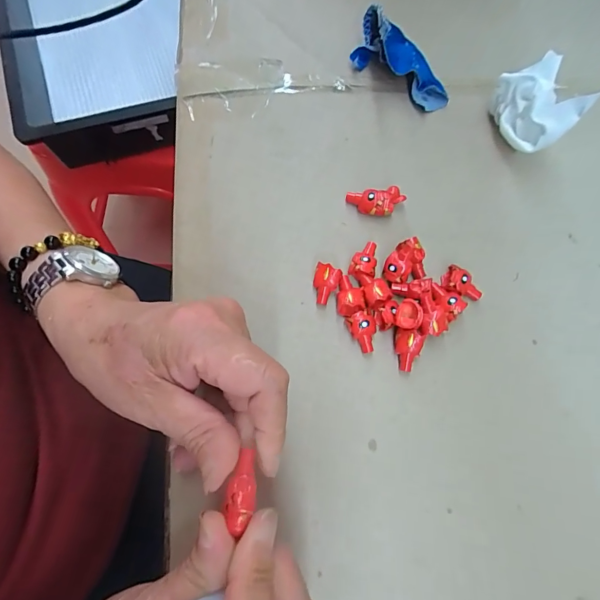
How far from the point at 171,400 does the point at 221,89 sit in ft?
0.78

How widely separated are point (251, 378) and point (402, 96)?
25.2 cm

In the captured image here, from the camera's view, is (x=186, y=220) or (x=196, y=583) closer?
(x=196, y=583)

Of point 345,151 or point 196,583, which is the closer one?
point 196,583

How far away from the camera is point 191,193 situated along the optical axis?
277 mm

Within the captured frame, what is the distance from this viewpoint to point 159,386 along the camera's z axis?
0.17 meters

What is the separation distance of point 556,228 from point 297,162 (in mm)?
187

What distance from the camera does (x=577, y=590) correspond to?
20.7 centimetres

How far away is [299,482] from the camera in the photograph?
218mm

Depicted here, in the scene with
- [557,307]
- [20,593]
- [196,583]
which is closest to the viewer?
[196,583]

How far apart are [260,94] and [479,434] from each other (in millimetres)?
279

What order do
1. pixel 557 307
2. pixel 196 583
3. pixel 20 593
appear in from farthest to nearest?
pixel 557 307, pixel 20 593, pixel 196 583

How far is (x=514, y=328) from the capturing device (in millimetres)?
250

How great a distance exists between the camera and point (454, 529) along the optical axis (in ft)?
0.70

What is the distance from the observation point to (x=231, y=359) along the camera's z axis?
0.16m

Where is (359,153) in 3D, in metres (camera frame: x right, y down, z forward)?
(0.043, -0.105, 0.281)

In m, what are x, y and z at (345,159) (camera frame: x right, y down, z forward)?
(0.033, -0.101, 0.280)

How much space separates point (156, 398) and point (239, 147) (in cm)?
19.1

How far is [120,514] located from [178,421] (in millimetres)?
133

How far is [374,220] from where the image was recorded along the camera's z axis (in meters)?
0.27

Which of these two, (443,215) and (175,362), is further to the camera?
(443,215)

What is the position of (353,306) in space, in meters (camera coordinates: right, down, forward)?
(0.032, 0.004, 0.235)

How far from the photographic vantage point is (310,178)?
27.5 cm
